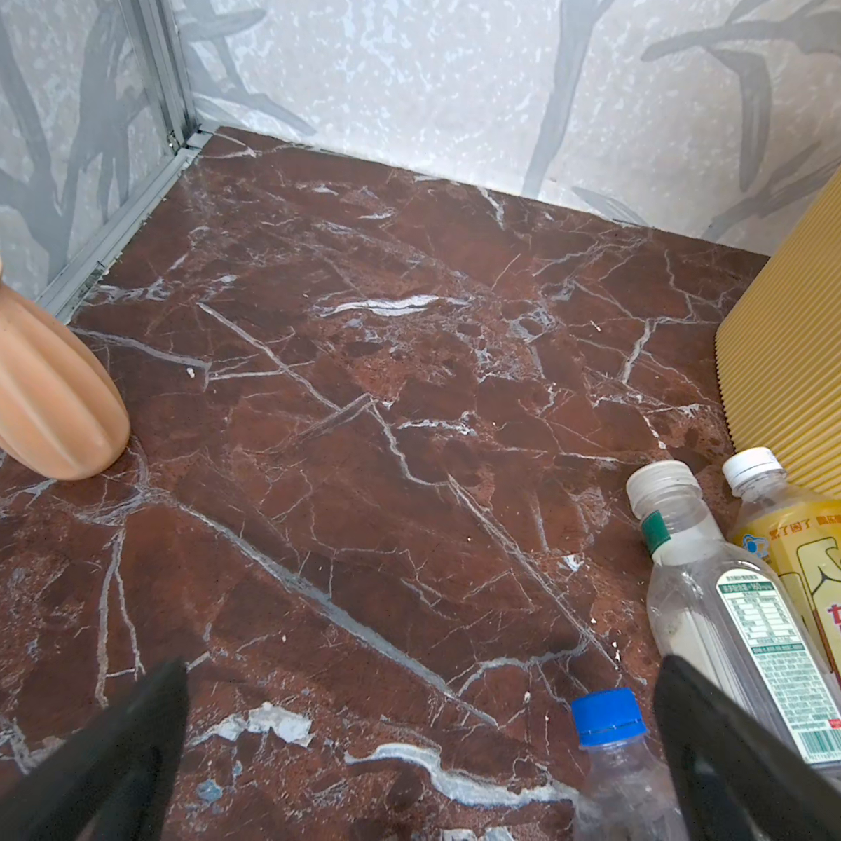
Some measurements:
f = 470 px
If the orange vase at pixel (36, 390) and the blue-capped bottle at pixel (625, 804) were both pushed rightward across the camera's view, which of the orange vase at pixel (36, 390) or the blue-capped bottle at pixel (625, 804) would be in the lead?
the blue-capped bottle
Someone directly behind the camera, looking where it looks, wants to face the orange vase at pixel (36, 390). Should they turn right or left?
left
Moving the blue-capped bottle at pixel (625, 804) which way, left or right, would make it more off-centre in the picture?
right
